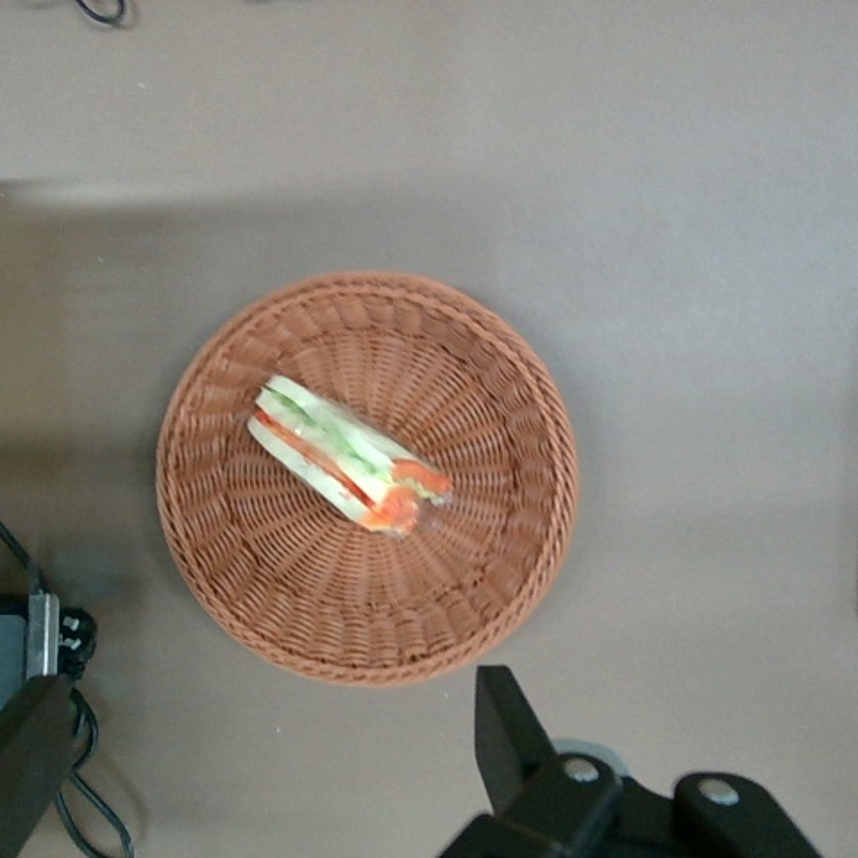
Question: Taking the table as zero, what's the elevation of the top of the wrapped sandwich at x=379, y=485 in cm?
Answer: 13.3

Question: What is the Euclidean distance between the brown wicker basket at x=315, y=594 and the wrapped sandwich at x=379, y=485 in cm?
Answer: 16.9

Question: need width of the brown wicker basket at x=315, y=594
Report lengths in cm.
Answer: 29.0

